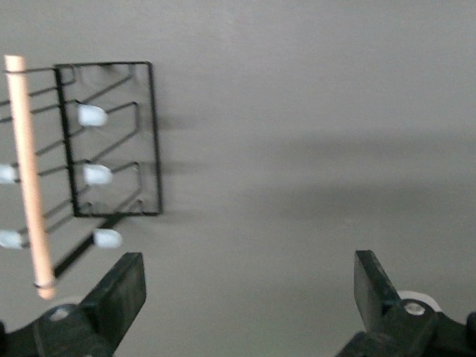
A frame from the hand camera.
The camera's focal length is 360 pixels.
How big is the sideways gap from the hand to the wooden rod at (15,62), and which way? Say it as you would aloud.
left by twenty-two centimetres
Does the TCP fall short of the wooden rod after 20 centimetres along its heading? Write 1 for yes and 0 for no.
0
